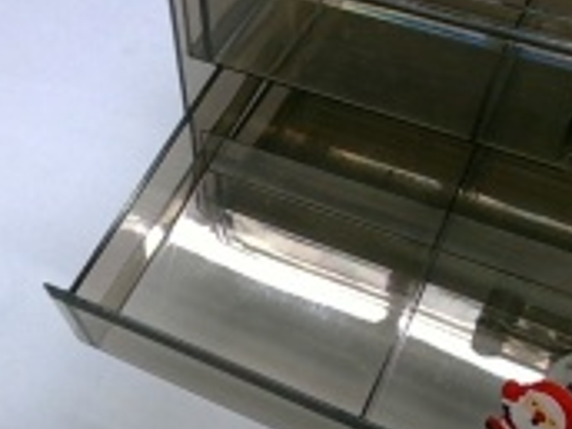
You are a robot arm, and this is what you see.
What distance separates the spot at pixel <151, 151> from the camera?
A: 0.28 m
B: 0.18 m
A: 0.28 m
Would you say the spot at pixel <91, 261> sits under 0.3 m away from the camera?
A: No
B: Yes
B: Yes
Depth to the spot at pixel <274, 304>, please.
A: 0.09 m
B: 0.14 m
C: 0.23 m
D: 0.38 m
C: 0.23 m
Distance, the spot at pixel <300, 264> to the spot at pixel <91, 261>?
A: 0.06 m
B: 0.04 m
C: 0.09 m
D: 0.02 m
C: 0.09 m
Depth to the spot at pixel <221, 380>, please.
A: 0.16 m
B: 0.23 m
A: 0.16 m
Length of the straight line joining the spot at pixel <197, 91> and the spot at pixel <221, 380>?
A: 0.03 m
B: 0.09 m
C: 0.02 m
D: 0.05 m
B: 0.09 m
